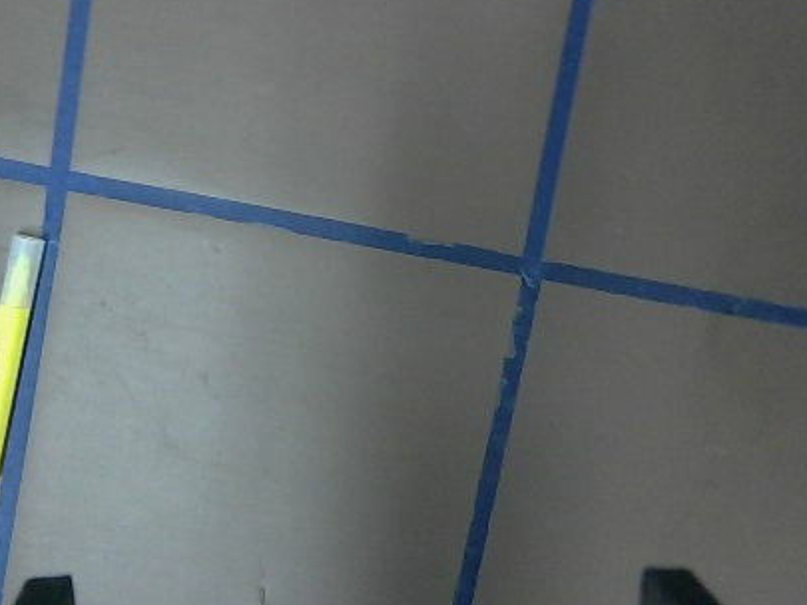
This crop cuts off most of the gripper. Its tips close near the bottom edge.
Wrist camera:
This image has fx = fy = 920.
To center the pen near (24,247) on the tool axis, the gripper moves 14.2 cm to the left and 3.0 cm up.
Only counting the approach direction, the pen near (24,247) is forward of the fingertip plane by 30.4 cm.
